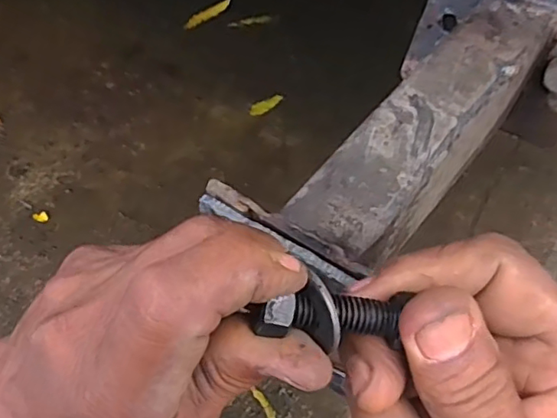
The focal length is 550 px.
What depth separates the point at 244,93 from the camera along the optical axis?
57.47 inches

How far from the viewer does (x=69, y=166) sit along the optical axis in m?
1.139

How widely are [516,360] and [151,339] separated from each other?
0.365 ft

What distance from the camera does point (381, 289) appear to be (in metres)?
0.172

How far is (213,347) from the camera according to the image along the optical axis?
6.21 inches

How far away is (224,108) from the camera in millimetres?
1427

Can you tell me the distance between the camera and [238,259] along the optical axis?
13.4 cm

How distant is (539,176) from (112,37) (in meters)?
1.088

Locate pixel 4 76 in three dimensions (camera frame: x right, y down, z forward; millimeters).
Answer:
(-660, -314, 1303)

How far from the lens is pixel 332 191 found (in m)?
0.311

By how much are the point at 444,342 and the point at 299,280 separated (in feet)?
0.138

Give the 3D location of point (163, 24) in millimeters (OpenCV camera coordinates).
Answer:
(-319, -477, 1544)

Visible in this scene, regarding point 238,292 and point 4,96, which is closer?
point 238,292

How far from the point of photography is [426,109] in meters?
0.347

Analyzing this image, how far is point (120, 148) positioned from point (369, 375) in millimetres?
1119

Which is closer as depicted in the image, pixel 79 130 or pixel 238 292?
pixel 238 292

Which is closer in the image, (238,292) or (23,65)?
(238,292)

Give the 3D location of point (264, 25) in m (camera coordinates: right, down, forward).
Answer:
(-0.056, -0.479, 1.616)

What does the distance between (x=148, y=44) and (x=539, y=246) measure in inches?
41.12

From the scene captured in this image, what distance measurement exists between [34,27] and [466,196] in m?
1.126

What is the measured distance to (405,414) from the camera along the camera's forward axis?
6.67 inches
